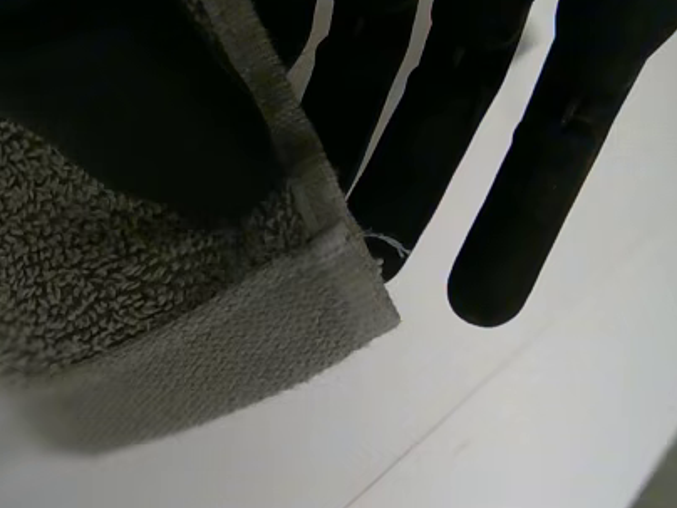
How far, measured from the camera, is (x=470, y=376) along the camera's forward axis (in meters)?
0.295

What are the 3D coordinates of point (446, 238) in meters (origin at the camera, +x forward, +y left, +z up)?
(0.293, -0.046, 0.006)

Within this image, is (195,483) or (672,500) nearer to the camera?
(195,483)

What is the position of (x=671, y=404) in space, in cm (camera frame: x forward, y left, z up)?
(45.1, -22.2, -10.2)

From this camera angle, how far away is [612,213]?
16.16 inches

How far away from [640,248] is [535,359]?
0.148 m

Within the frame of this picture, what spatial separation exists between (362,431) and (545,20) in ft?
0.828

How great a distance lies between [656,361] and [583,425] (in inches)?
4.15

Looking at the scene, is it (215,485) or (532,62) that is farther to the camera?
(532,62)

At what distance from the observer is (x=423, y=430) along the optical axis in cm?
27.0

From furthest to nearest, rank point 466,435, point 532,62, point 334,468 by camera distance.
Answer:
point 532,62
point 466,435
point 334,468

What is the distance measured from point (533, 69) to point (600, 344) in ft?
0.514

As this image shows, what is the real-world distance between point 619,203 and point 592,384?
0.116 metres

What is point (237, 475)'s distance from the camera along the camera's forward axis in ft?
0.675

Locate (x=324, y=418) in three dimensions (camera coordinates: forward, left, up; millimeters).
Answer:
(233, 5, -59)

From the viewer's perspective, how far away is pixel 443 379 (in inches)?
11.10

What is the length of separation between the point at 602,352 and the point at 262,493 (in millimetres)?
247

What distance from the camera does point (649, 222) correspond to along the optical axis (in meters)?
0.449

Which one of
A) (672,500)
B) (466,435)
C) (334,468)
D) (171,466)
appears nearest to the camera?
(171,466)

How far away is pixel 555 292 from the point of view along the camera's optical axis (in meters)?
0.353

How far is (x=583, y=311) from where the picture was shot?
0.374 metres

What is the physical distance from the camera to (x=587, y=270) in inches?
14.93

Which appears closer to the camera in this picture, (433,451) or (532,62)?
(433,451)
